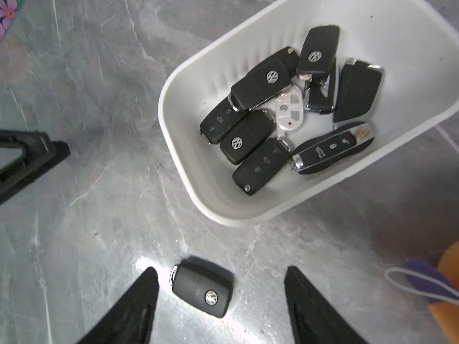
[request] How would you describe where the box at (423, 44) is, relative to the fingers, on all three gripper axes? Roughly is fine.
[reply] right 180 mm, up 103 mm, forward 132 mm
[request] How should the jaws travel relative to themselves to get to the key? Roughly is fine.
[reply] left 14 mm, down 107 mm, forward 61 mm
